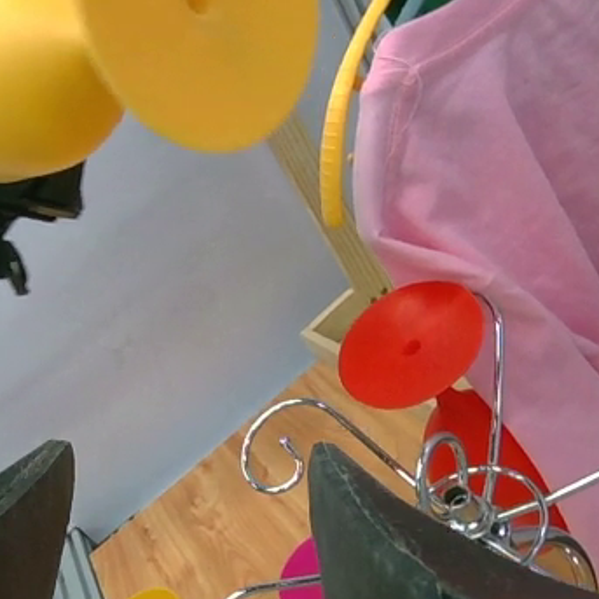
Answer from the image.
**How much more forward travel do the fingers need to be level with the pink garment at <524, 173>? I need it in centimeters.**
20.9 cm

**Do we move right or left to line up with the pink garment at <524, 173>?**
Right

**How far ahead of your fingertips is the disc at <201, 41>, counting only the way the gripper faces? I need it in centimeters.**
8.8 cm

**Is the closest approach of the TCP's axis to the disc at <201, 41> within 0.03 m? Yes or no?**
No

